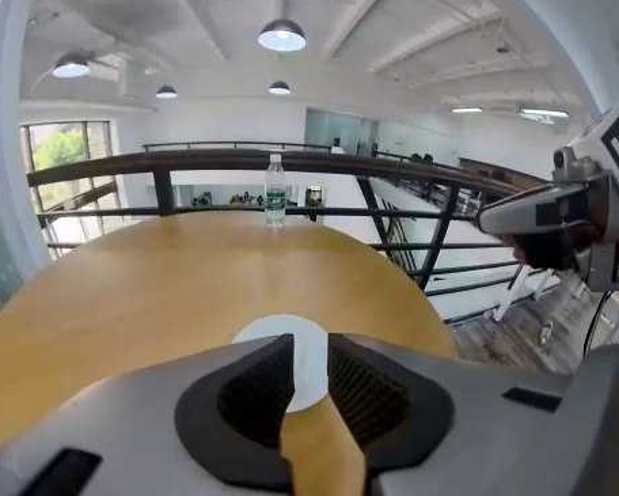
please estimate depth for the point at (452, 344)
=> 30.4 centimeters
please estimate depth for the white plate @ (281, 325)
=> 32.5 centimeters
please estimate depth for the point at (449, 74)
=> 353.2 centimeters
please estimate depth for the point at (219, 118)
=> 504.0 centimeters
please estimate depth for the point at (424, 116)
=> 566.5 centimeters
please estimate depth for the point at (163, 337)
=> 27.3 centimeters
